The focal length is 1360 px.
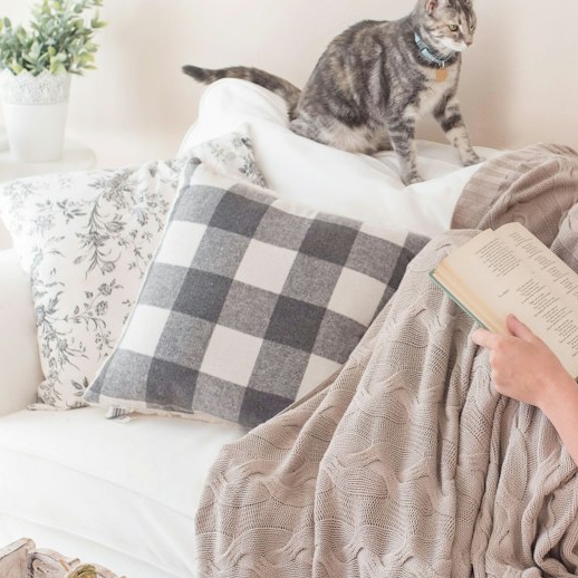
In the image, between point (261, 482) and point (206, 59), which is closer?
point (261, 482)

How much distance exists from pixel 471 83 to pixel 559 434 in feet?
3.26

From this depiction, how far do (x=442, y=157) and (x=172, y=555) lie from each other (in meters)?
0.89

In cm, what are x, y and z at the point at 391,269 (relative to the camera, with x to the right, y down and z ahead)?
(16, -3, 211)

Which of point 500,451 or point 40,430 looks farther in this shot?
point 40,430

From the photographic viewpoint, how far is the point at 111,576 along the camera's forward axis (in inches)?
60.3

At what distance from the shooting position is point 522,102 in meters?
2.47

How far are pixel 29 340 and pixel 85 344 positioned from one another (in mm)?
103

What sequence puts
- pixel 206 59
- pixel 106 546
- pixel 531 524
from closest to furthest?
pixel 531 524, pixel 106 546, pixel 206 59

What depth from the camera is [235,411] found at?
205cm

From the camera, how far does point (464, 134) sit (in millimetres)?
2412

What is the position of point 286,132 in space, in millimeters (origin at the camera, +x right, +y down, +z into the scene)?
(-5, -279, 2407)

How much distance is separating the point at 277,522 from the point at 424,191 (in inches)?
26.5

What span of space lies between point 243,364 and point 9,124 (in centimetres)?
99

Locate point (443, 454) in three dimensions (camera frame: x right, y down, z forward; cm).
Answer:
(21, 22, 180)

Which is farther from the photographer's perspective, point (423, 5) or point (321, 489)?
point (423, 5)

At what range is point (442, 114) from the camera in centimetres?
243

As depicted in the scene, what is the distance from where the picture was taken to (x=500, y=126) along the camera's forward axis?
251cm

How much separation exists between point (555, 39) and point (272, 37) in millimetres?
619

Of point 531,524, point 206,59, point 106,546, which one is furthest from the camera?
point 206,59

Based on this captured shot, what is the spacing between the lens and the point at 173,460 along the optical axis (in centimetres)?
203

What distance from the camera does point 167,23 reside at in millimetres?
2884

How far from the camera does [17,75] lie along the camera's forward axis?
2.72 m
